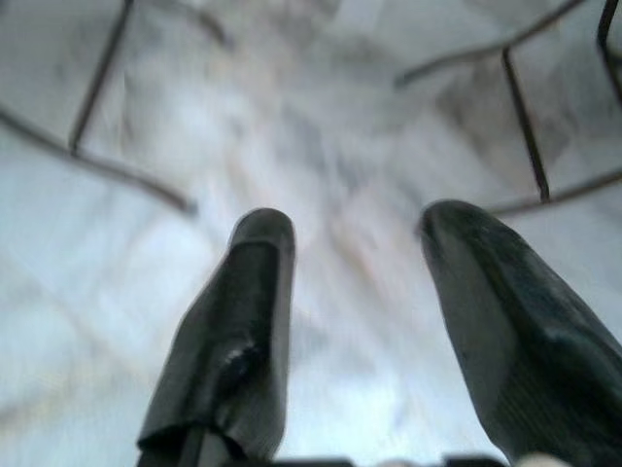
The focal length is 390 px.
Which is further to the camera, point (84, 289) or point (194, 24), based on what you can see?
point (194, 24)

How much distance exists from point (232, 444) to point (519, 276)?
0.055 meters

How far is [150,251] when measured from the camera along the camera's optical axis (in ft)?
2.524

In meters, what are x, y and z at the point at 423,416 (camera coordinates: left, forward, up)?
(-0.202, 0.685, -0.332)

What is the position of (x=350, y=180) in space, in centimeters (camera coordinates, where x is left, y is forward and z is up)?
(-9.0, 85.2, 10.3)

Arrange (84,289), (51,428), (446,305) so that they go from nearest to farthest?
1. (446,305)
2. (51,428)
3. (84,289)

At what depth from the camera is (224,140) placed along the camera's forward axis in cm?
86.6

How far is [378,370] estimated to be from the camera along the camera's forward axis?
70.9 centimetres

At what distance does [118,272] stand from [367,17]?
894 millimetres

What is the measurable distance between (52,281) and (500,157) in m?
0.977

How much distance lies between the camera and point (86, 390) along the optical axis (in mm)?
662

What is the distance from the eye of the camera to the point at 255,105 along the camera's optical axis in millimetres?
906

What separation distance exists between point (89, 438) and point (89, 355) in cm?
13.2

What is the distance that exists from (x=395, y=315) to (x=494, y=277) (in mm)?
714

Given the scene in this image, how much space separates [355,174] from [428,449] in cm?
54.2

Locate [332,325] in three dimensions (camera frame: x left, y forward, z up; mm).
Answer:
(-45, 735, -182)

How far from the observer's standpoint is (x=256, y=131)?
879 mm

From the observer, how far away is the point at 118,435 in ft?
2.101

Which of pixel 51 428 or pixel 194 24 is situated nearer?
pixel 51 428

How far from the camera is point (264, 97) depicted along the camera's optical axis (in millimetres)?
916

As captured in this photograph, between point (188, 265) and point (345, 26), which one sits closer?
point (188, 265)

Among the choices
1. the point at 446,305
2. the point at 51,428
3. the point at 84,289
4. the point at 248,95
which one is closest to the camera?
the point at 446,305

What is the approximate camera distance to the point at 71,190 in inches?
32.13
